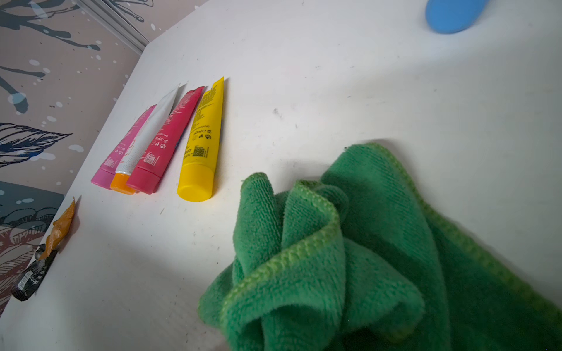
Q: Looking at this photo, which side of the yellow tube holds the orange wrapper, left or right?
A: left
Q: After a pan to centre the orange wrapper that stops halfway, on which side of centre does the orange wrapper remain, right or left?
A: left
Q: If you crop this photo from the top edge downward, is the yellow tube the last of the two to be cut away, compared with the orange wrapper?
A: no
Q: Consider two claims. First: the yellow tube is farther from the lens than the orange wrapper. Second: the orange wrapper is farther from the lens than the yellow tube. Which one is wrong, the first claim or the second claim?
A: the first claim
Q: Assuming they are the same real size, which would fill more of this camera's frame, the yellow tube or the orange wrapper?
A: the yellow tube
